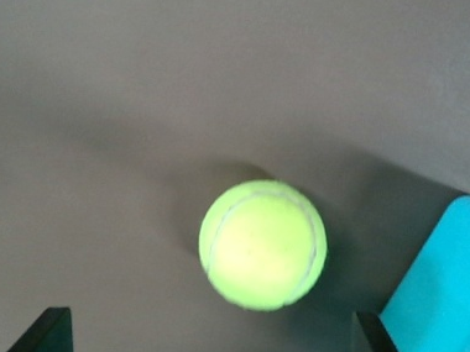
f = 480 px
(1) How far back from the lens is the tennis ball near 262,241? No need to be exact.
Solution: Roughly 23cm.
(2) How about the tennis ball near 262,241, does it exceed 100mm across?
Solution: No.
